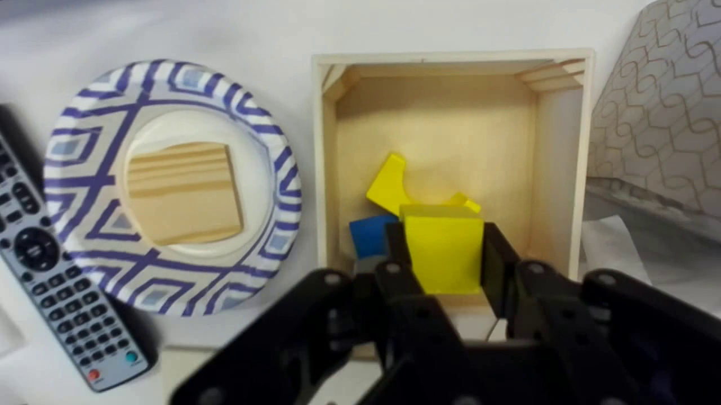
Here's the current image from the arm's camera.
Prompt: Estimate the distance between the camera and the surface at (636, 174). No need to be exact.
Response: about 19 cm

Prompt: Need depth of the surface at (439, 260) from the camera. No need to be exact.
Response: about 15 cm

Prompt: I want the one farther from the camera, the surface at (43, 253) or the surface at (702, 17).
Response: the surface at (43, 253)

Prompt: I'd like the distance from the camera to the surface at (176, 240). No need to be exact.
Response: about 27 cm

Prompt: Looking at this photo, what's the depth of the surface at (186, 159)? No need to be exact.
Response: about 26 cm

